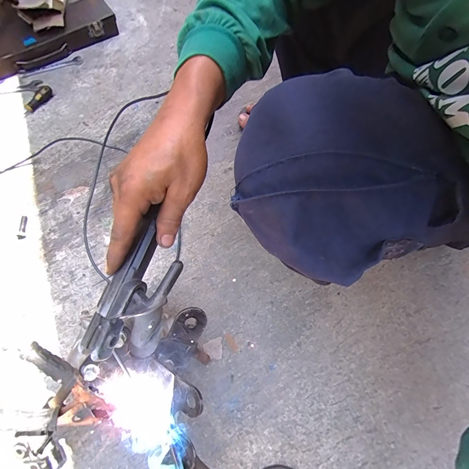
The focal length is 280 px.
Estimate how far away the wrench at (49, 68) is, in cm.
72.8
